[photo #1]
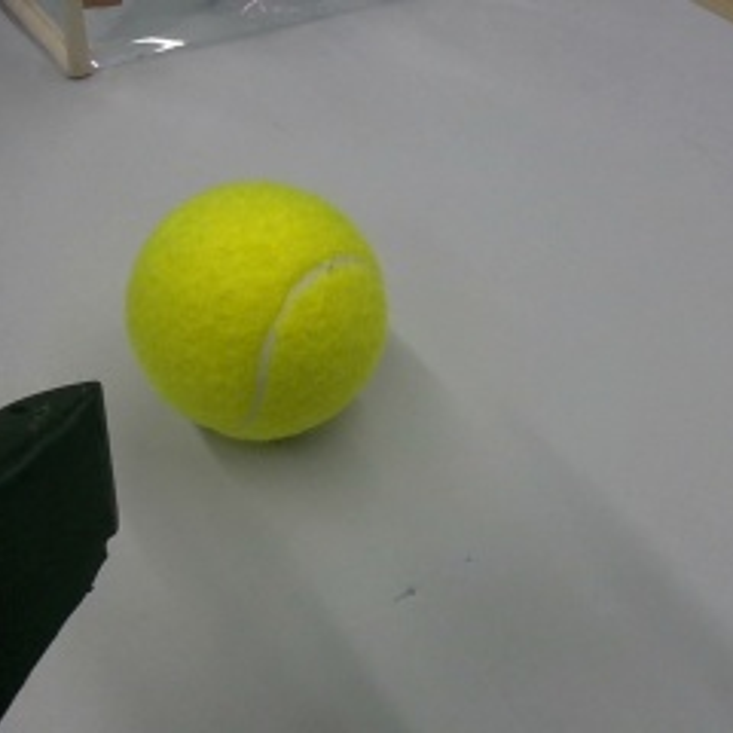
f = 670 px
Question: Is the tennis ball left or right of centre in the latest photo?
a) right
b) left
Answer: b)

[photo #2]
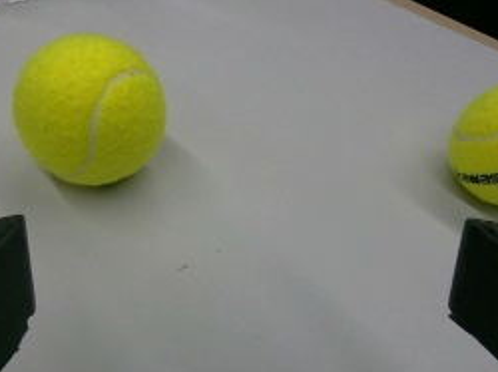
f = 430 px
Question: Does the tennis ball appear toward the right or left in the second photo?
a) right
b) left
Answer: b)

